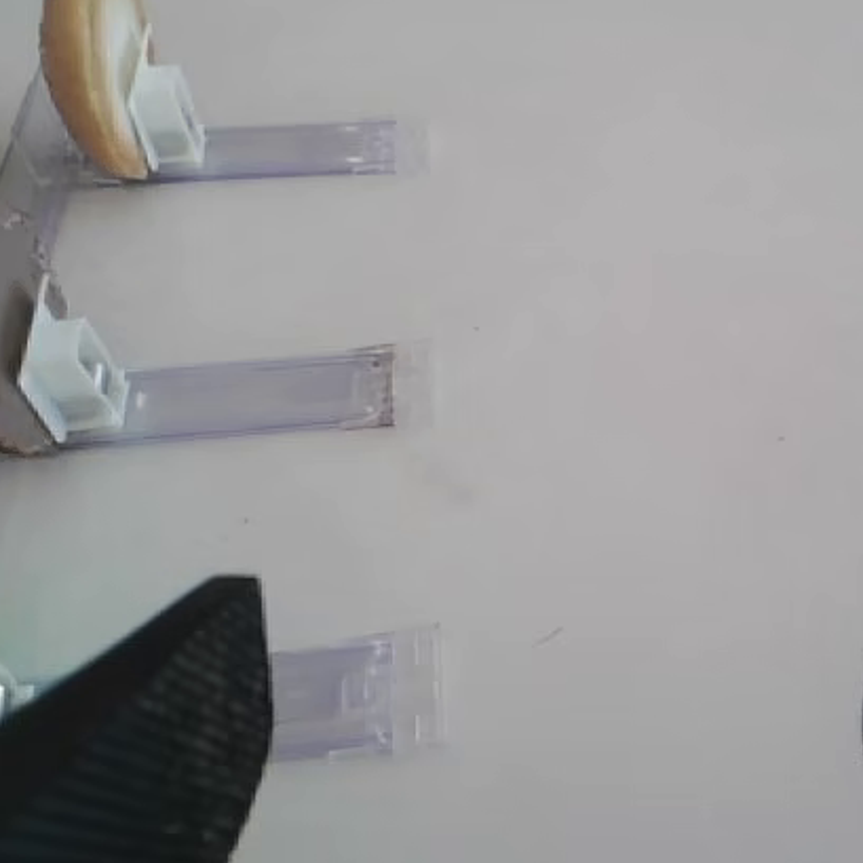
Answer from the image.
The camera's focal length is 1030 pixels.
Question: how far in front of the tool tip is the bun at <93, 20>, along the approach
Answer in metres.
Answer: Approximately 0.329 metres.

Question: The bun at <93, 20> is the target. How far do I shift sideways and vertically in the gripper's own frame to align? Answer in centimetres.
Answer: Move the gripper 18.2 centimetres left and 6.8 centimetres up.

